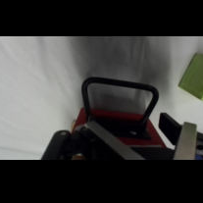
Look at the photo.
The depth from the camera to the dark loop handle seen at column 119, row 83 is 0.141 metres.
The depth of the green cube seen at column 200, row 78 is 0.156 metres.
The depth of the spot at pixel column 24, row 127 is 0.241 metres.
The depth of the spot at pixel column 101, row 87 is 0.199 metres.
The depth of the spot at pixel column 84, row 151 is 0.109 metres.
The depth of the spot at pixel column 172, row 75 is 0.186 metres.
